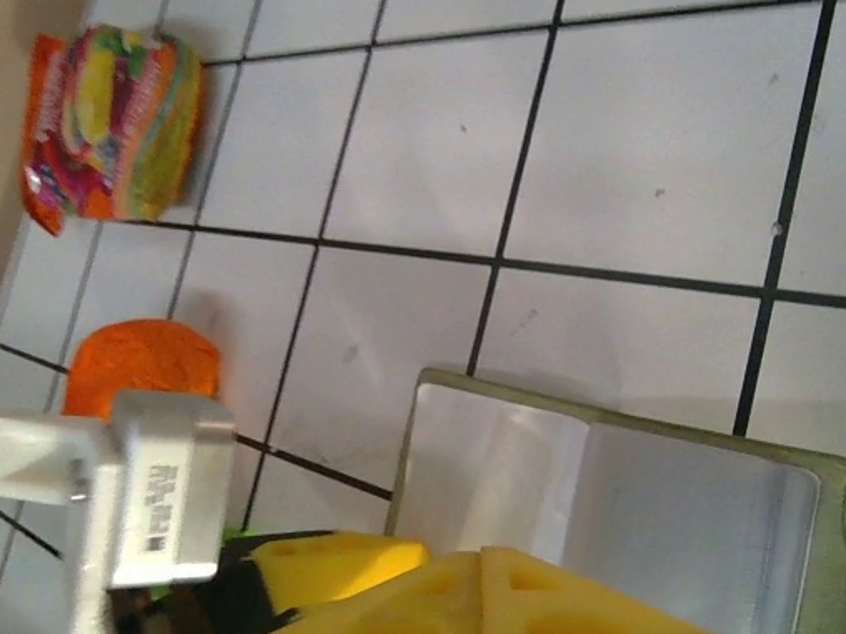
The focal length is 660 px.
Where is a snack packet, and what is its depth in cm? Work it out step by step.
Pixel: (115, 95)
Edges: (100, 217), (121, 30)
Span in the image = sqrt((121 - 100)^2 + (217 - 30)^2) = 188 px
Real span ≈ 10.4 cm
Depth = focal length * real span / span in the image = 660 * 10.4 / 188 = 36.5 cm
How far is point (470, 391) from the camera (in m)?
0.254
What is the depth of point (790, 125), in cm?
21.0
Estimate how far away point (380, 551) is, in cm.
23.0
